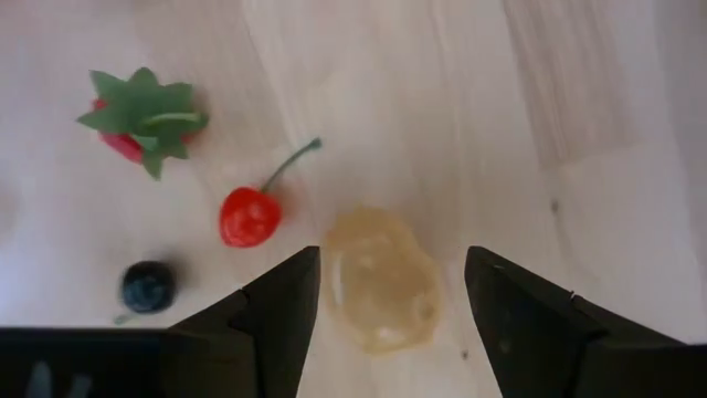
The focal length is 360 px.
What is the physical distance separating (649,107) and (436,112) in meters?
0.08

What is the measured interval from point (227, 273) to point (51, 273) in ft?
0.32

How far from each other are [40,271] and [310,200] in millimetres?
149

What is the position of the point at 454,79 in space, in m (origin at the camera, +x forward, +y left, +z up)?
(0.136, -0.037, 0.047)

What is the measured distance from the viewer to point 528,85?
5.26 inches

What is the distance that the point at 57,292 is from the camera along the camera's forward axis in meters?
0.18

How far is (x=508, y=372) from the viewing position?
0.08 metres

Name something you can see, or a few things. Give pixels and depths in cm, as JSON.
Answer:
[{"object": "strawberry", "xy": [139, 116], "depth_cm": 13.1}, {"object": "dark blueberry", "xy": [148, 286], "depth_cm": 15.2}, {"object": "cherry", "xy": [248, 216], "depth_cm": 13.7}]

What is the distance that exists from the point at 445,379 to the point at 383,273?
0.07 meters

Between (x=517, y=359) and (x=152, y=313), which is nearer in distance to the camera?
(x=517, y=359)

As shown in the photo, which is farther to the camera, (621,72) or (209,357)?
(621,72)

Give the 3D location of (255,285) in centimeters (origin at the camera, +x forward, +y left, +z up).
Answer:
(7.9, 2.2, -1.8)

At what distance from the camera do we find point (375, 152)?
0.479 ft

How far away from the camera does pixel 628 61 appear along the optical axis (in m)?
0.13

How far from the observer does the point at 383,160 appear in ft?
0.48

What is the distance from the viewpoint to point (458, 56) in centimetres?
13.5

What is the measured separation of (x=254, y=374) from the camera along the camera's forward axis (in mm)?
64
